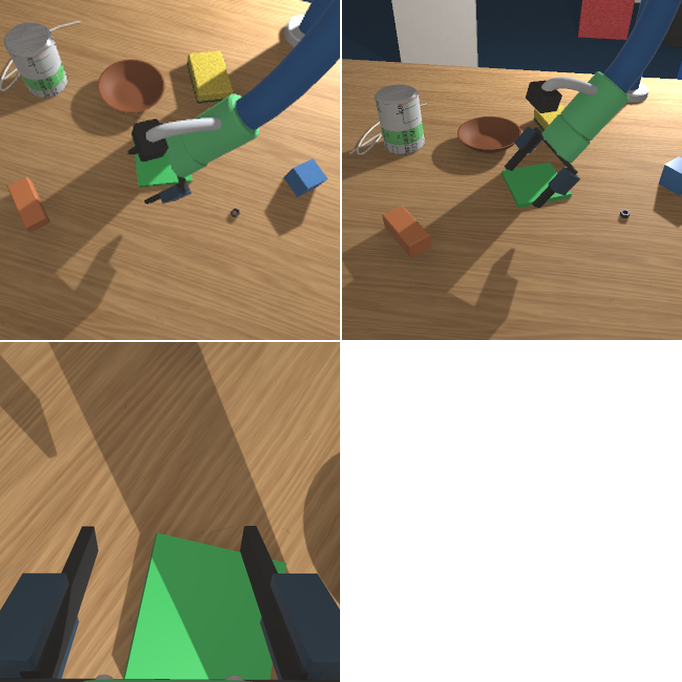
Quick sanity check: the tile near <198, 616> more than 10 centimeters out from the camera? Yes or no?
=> yes
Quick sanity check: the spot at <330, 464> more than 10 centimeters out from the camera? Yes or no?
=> yes
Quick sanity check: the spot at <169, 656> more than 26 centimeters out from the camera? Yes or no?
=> no
